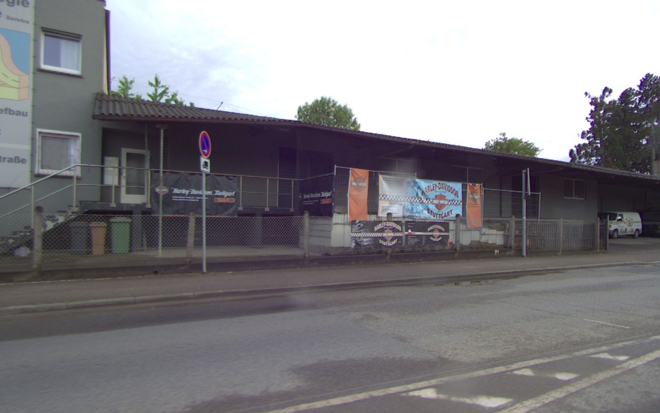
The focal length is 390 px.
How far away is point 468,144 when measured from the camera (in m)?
17.8

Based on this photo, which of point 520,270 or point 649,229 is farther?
point 649,229

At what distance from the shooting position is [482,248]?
14498mm

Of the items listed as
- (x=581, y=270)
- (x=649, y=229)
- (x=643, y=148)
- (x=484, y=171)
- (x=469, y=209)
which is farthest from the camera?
(x=643, y=148)

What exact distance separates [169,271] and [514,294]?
7.49 metres

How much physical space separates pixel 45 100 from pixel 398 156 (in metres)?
14.5

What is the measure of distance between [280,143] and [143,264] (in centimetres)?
882

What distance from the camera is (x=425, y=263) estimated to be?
11990mm

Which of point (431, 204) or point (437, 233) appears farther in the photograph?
point (431, 204)

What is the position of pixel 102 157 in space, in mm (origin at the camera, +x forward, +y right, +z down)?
(13143, -7887, -1623)

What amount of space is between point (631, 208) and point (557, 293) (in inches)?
1128

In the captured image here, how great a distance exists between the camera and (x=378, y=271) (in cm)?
1014

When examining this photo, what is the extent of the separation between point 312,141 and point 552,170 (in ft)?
51.5

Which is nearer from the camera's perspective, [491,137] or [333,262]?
[333,262]

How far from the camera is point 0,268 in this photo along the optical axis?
822cm

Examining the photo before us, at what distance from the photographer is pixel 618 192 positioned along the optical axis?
33159 millimetres

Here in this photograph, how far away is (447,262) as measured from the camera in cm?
1234

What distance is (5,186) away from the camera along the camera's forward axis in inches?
453

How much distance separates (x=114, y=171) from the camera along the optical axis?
13.3 m

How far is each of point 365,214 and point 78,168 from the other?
31.5ft

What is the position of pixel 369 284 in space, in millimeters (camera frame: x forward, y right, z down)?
(9100, 923, 1753)

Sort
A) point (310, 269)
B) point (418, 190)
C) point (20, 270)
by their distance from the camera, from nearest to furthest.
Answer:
point (20, 270)
point (310, 269)
point (418, 190)

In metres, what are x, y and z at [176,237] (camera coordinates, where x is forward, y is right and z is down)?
(14.06, -5.67, 1.11)
